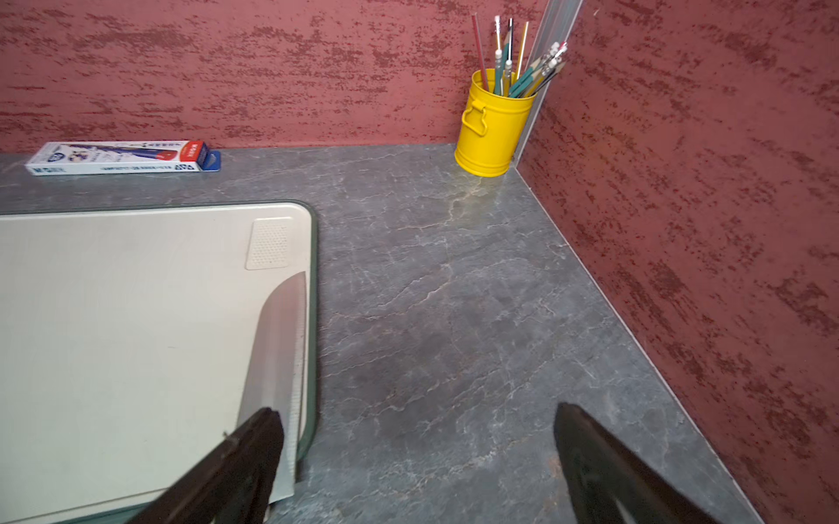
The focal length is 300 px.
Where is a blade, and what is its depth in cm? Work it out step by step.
Position in the image: (275, 370)
Endpoints: (245, 383), (301, 387)
Apparent size = √((301 − 245)² + (387 − 383)²) = 56 px
Actual size ≈ 4.6 cm
Depth = focal length × actual size / apparent size = 300 × 4.6 / 56 = 24.6 cm
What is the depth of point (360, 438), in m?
0.23
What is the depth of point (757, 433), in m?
0.27
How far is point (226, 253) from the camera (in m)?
0.32
